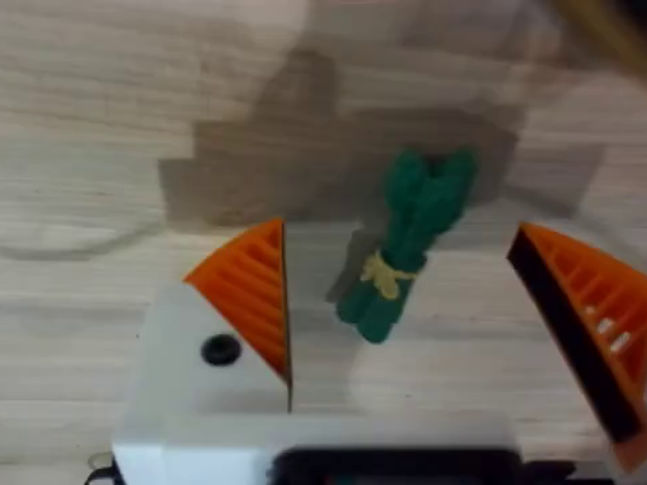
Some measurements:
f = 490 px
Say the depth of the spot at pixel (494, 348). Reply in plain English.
Around 24.8 cm.
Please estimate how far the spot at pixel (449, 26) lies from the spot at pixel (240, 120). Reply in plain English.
Somewhere around 6.9 cm.
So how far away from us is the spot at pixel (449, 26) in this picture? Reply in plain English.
That's 14.9 cm.
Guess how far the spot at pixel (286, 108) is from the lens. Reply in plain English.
Close to 15.7 cm.
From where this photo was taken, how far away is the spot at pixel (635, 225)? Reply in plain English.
20.9 cm, roughly.
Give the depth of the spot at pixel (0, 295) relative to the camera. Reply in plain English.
Somewhere near 18.4 cm.
